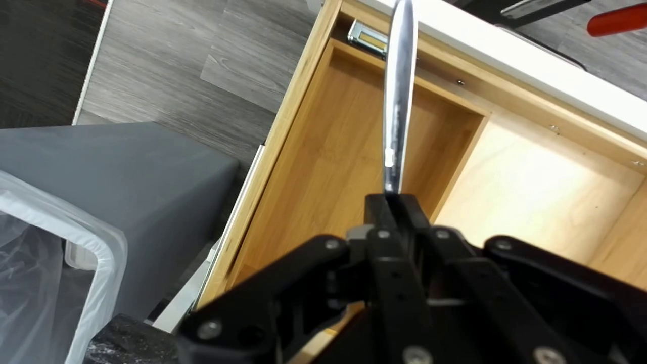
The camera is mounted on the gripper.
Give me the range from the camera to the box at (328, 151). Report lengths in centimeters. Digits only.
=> 38.2
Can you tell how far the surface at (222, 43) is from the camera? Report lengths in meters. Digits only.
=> 1.069
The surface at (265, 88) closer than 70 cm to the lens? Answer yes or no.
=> No
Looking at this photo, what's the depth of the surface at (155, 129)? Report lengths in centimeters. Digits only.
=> 103.9
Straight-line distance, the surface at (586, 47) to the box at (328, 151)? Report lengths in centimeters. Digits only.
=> 105.3
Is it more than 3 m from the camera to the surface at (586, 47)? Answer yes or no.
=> No
